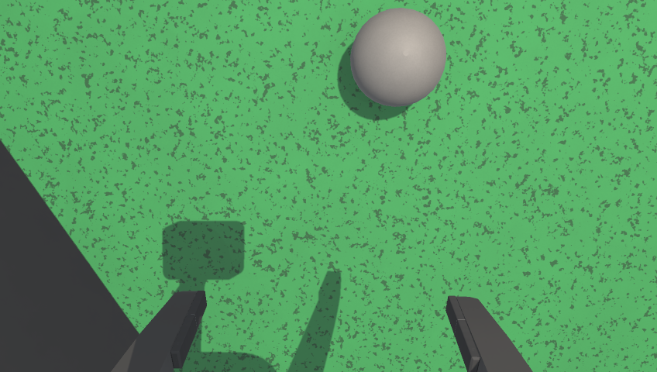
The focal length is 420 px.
For the ball, what's the left/right correction for the gripper? -> Right: 3.7 centimeters.
Current distance from fingertips to pixel (283, 170)? -> 16.9 centimeters.
Is the pointing axis of your fingers within 3.2 centimeters of pixel (247, 153)? (yes/no) -> No.
Is pixel (634, 36) right of the gripper or left of it? -> Right.
how far forward must the claw go to be level with the ball -> 12.7 centimeters.
Looking down the gripper's axis, how far ahead of the tips is pixel (634, 36)? -> 18.8 centimeters.
tell me up or down in the wrist image to point at the ball -> Up.
